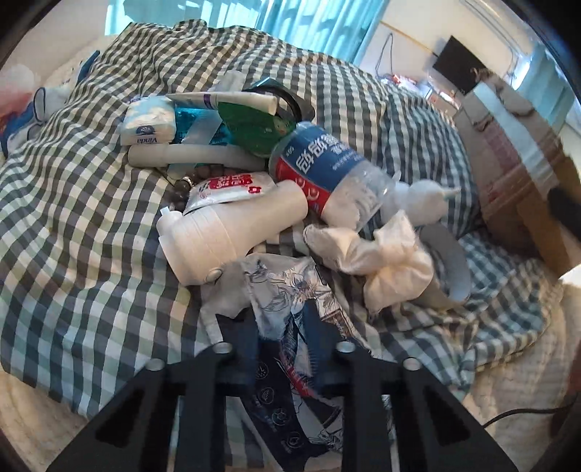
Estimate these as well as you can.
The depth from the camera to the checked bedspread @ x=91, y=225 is 11.7 cm.
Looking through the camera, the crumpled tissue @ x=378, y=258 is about 12.7 cm away.
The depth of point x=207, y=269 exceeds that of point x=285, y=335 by 2.2 cm.
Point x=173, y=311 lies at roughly 11.8 cm from the camera.
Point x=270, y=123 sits 14.2 cm from the camera.
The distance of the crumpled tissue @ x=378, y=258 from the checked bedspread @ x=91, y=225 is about 19.7 cm.
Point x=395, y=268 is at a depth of 12.8 cm.
